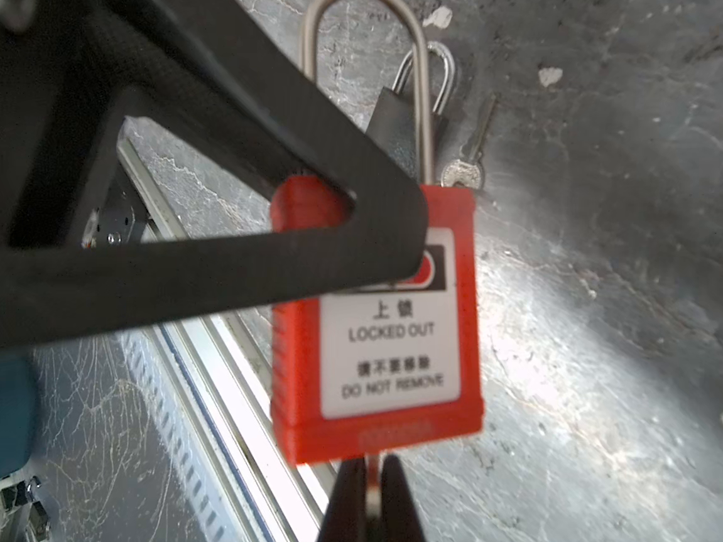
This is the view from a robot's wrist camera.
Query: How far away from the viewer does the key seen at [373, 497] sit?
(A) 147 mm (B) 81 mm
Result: (B) 81 mm
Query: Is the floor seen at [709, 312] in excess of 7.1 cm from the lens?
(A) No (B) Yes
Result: (B) Yes
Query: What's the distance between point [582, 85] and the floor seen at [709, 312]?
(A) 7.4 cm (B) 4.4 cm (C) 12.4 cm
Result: (A) 7.4 cm
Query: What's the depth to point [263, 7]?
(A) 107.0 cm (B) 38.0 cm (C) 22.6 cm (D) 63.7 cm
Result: (C) 22.6 cm
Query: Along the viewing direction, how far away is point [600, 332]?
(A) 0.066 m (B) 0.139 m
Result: (B) 0.139 m
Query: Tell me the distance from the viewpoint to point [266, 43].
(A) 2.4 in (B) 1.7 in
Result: (A) 2.4 in
